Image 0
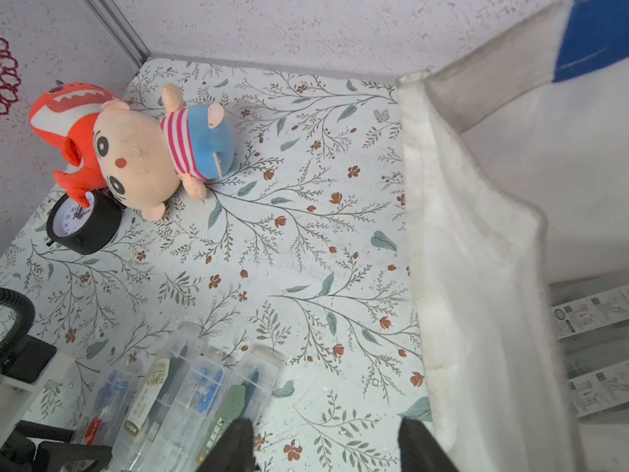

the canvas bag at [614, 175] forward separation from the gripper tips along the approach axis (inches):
5.9
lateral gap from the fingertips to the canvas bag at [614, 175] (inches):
right 7.4
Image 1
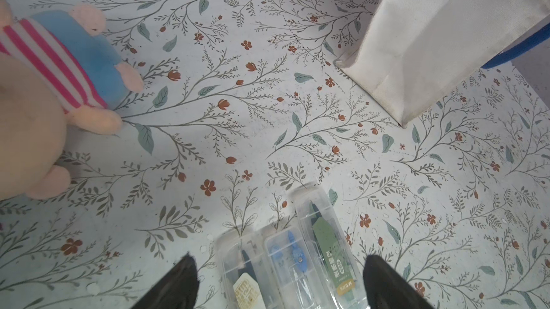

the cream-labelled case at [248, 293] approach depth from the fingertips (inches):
2.2
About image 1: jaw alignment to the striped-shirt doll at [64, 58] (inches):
left 7.5; up 2.7
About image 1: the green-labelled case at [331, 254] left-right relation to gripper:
right
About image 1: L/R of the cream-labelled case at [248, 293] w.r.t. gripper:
left
